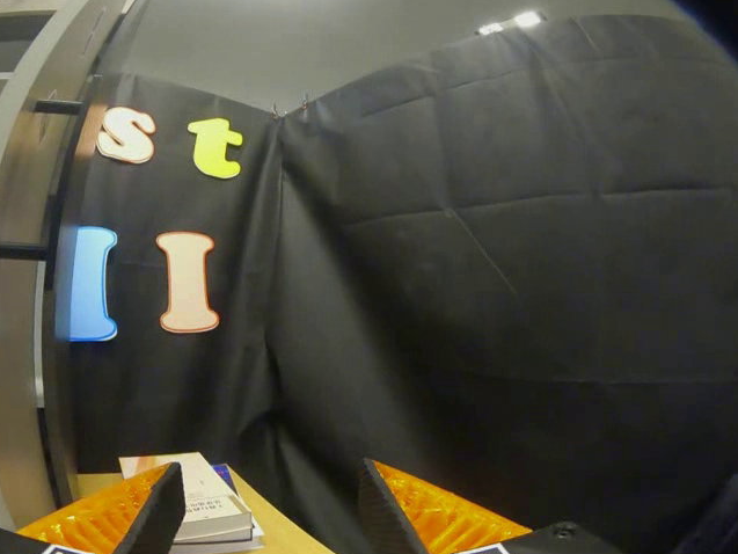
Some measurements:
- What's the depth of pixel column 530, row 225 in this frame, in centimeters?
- Roughly 70.7 cm.
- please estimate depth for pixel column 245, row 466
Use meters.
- The depth is 0.893 m.
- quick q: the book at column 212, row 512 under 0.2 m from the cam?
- no
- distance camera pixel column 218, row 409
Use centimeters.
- I'd say 88.0 cm.
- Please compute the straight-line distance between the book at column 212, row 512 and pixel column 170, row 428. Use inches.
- Approximately 17.7 in.
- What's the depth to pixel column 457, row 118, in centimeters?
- 84.0 cm, roughly.
